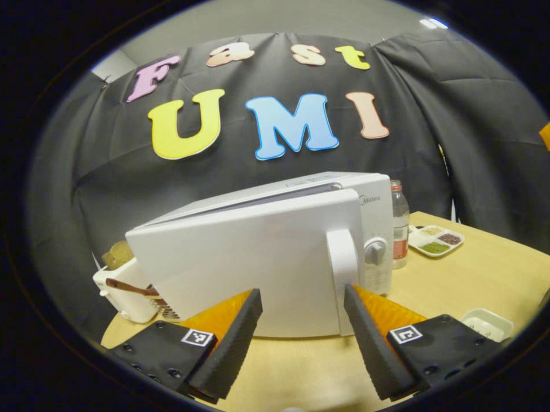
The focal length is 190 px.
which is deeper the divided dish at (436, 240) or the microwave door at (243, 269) divided dish
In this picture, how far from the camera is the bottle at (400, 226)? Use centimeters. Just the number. 31.8
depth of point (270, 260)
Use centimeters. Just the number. 16.7
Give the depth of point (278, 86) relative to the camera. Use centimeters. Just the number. 66.0
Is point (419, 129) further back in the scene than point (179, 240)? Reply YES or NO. YES
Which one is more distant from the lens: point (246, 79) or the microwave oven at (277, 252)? point (246, 79)
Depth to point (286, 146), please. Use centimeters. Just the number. 67.7
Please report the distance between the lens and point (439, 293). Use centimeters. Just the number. 20.8
